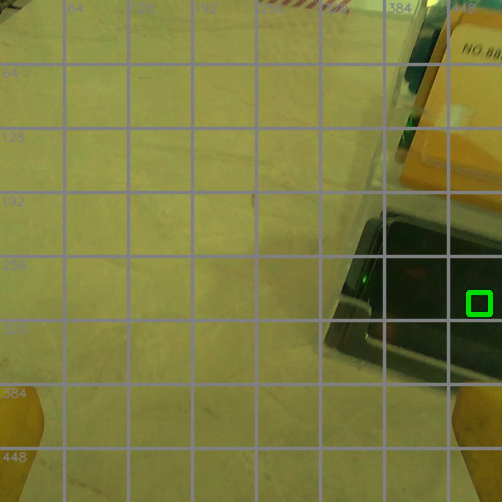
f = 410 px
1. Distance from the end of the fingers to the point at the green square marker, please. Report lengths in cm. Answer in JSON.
{"answer_cm": 8.6}
